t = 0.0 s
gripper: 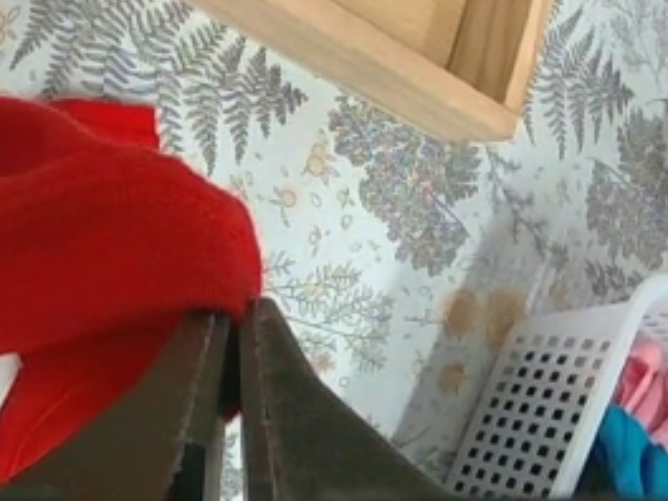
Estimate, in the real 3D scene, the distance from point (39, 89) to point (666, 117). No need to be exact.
47 centimetres.
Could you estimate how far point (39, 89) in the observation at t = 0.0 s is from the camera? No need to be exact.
41 centimetres.
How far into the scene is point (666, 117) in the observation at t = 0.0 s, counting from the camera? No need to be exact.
72 centimetres.
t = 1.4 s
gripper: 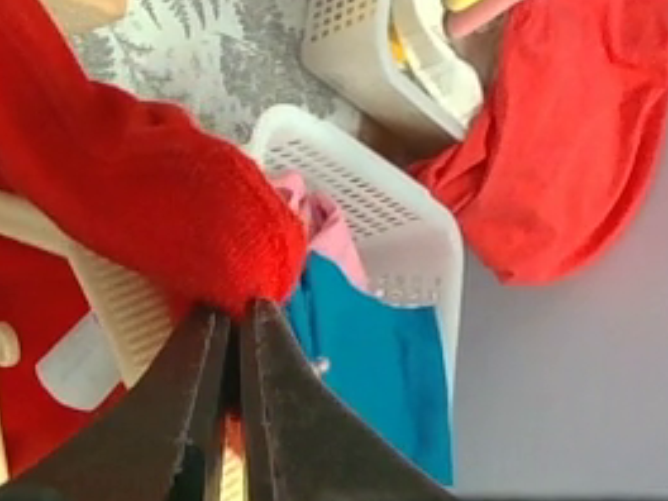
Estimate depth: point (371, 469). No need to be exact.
9 centimetres.
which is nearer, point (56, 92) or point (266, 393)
Point (266, 393).
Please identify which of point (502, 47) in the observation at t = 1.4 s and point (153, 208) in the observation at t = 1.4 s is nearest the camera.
Point (153, 208) in the observation at t = 1.4 s.
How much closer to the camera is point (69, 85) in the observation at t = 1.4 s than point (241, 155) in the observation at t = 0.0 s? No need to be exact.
33 centimetres.
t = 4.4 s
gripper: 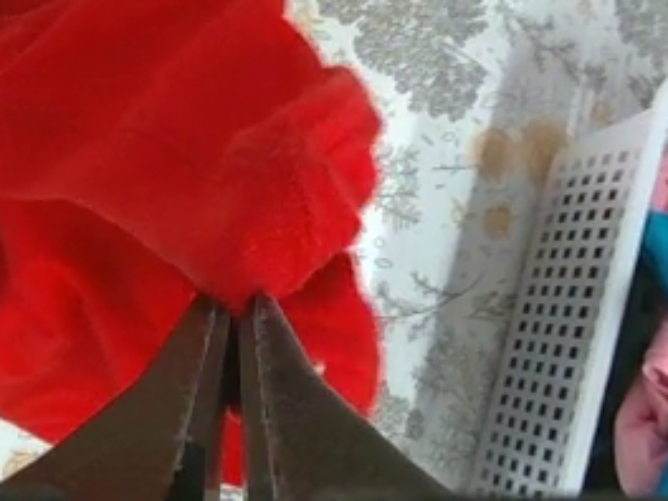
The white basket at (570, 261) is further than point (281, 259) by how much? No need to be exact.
39 centimetres.
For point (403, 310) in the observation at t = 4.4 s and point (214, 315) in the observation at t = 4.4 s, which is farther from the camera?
Point (403, 310) in the observation at t = 4.4 s.
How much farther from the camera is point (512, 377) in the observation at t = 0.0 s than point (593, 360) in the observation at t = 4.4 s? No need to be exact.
12 centimetres.
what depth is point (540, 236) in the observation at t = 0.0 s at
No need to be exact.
64 centimetres.
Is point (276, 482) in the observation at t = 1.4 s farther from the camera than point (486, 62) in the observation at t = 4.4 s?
No.
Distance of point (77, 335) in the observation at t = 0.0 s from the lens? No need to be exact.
16 centimetres.
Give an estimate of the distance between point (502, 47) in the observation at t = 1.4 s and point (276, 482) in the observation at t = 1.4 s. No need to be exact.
73 centimetres.
